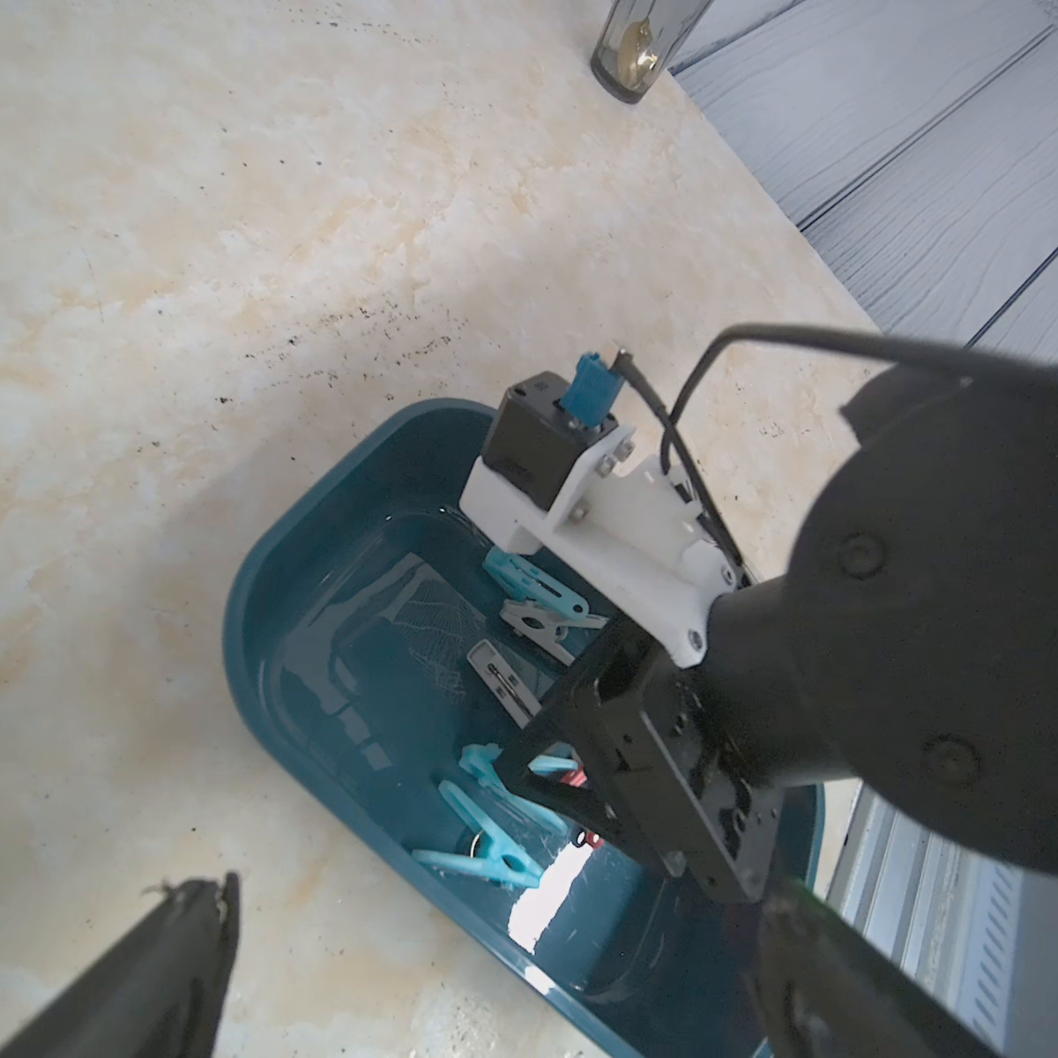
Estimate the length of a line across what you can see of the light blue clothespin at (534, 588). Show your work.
True span ≈ 5.2 cm
Edges: (485, 556), (578, 617)
Apparent span = sqrt((578 - 485)^2 + (617 - 556)^2) = 111 px
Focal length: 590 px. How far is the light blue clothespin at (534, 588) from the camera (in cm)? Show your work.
Distance = focal length * true span / apparent span = 590 * 5.2 / 111 = 27.6 cm
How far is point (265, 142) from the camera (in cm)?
33.7
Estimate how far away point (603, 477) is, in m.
0.18
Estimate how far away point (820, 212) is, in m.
0.65
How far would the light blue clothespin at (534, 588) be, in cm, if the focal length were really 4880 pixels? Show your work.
Distance = focal length * true span / apparent span = 4880 * 5.2 / 111 = 228.6 cm
